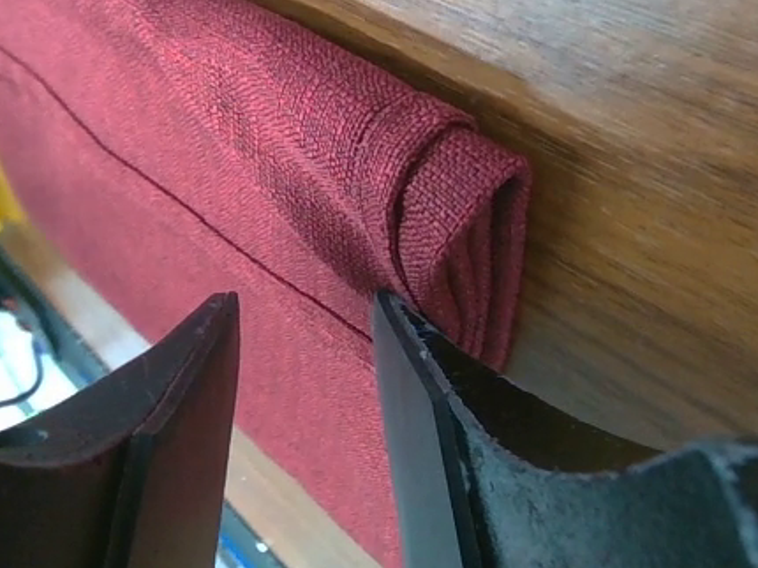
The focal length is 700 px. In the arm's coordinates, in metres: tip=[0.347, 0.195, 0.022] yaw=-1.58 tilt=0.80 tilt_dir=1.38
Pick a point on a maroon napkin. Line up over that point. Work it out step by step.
Maroon napkin: pixel (196, 149)
Going straight down, the gripper lands at: (340, 281)
Error right in the picture ≈ -0.053 m
Error up in the picture ≈ 0.008 m
Picture right, in the arm's axes = (cos(yaw), sin(yaw)) = (cos(-1.58), sin(-1.58)) = (-0.009, -1.000)
Picture up, in the arm's axes = (-sin(yaw), cos(yaw)) = (1.000, -0.009)
Move = error right × picture right + error up × picture up = -0.053 × (-0.009, -1.000) + 0.008 × (1.000, -0.009) = (0.008, 0.053) m
New position = tip + move = (0.347, 0.195) + (0.008, 0.053) = (0.355, 0.248) m
Length of the move = √(0.008² + 0.053²) = 0.054 m
Already lined up (within 0.02 m)? 0.054 ≥ 0.02, so no
